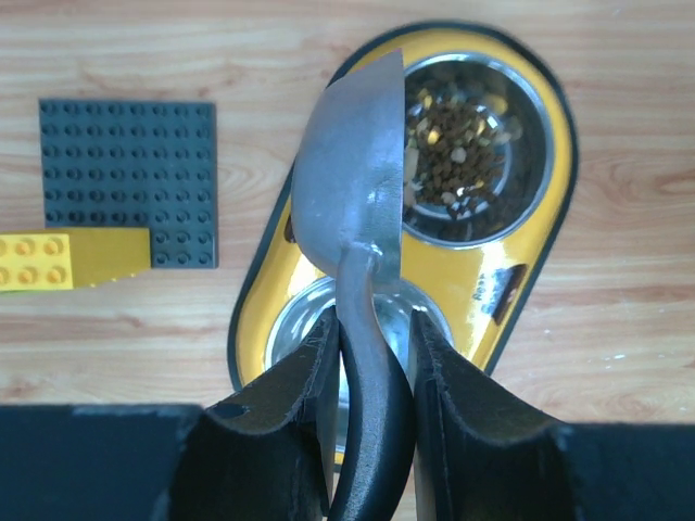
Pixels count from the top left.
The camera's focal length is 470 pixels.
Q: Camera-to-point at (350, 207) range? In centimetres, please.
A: 15.6
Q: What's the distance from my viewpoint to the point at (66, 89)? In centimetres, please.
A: 37.6
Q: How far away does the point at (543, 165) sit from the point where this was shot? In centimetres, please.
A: 33.5
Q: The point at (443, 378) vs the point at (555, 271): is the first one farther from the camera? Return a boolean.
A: false
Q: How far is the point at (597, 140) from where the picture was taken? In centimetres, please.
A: 37.5
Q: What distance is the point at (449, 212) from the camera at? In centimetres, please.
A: 36.1
